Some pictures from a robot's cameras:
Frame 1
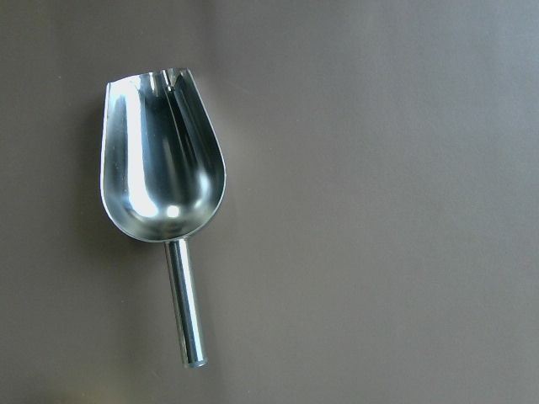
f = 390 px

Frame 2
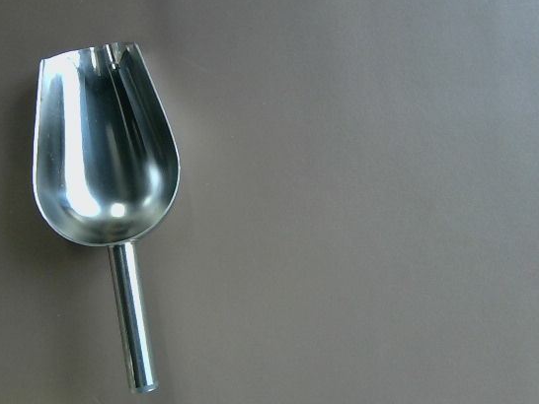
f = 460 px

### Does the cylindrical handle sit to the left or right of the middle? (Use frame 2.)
left

